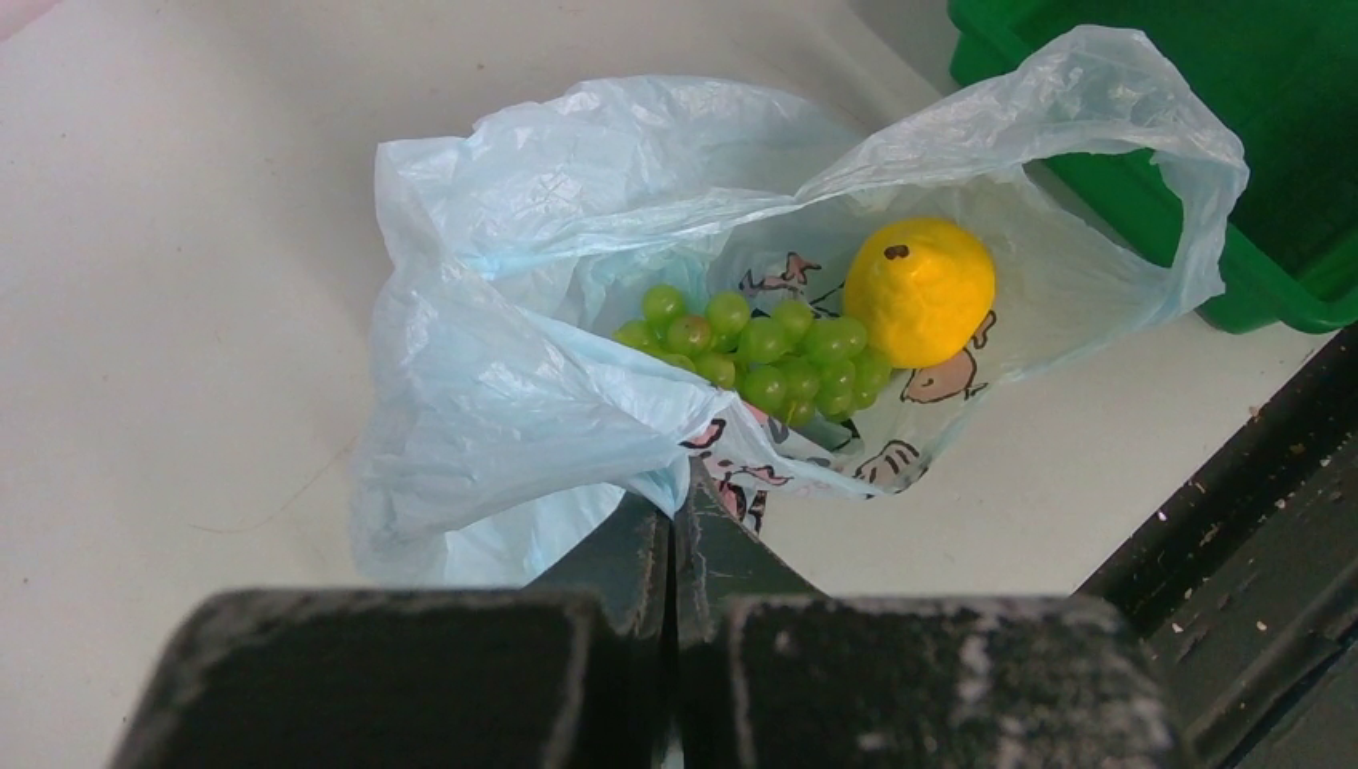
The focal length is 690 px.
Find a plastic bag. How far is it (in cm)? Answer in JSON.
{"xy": [691, 183], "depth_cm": 24.5}
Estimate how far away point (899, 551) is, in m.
0.351
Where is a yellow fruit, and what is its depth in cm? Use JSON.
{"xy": [921, 273], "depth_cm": 29.9}
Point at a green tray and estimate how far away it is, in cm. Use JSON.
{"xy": [1261, 52], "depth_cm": 40.3}
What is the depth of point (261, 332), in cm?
40.5
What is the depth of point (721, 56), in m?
0.430
